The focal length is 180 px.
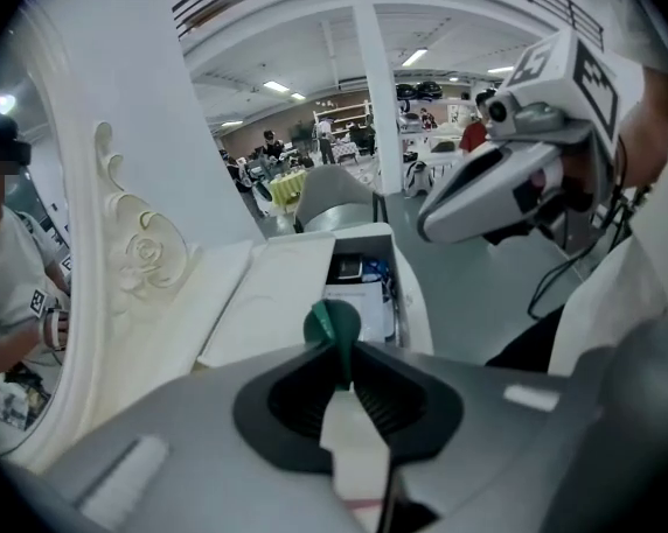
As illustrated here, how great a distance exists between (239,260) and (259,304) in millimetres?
121

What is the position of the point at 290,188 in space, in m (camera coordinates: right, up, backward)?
(-0.747, 1.313, -2.752)

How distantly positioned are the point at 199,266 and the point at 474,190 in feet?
1.50

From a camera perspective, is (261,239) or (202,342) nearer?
(202,342)

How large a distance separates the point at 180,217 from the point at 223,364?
1.150 feet

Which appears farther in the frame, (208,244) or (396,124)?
(396,124)

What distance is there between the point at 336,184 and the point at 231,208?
71.3 centimetres

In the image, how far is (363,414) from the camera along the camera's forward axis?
0.17 metres

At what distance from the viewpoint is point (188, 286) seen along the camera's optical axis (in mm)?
293

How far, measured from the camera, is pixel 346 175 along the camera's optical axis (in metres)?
1.02

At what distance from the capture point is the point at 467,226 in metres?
0.09

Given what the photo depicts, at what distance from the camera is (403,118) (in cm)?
168.9

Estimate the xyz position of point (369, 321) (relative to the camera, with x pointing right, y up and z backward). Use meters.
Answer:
(0.049, -0.077, -0.237)

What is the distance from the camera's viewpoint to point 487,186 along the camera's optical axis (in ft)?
0.24

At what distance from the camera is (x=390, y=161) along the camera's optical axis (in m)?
2.02

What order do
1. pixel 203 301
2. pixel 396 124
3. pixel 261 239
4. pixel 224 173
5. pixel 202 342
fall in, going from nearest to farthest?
pixel 202 342 < pixel 203 301 < pixel 224 173 < pixel 261 239 < pixel 396 124

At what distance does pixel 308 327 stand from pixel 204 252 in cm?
37.5

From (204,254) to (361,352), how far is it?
1.357 feet

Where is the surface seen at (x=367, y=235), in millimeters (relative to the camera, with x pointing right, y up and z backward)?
(60, 57, -309)

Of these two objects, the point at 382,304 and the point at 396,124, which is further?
the point at 396,124

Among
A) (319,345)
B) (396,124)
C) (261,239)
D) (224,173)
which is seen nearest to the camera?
(319,345)

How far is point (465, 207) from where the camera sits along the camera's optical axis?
82 mm

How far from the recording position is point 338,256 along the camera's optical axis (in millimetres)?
343
